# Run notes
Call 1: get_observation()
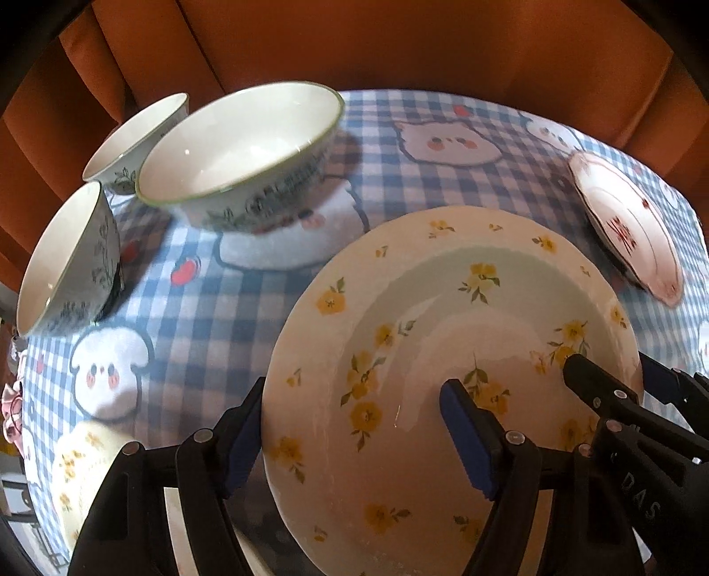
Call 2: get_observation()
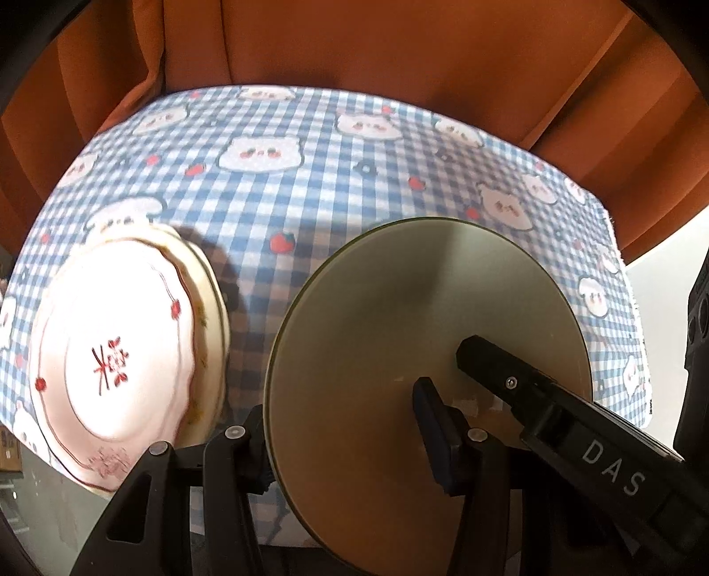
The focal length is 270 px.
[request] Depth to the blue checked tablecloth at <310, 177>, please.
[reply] 26.3 cm
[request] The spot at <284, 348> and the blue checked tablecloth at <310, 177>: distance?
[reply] 24.4 cm
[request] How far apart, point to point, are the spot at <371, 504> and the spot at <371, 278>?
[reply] 8.4 cm
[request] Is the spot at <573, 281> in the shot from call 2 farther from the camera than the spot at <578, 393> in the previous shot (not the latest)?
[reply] yes
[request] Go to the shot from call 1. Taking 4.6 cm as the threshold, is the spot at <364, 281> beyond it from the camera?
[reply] yes
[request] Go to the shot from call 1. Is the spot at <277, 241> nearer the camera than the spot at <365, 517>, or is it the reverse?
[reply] the spot at <365, 517>
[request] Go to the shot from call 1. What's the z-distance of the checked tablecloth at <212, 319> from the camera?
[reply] 14.6 cm
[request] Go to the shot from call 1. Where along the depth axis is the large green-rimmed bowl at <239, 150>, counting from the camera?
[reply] 15.4 cm
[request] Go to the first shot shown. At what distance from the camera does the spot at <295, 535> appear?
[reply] 7.2 cm
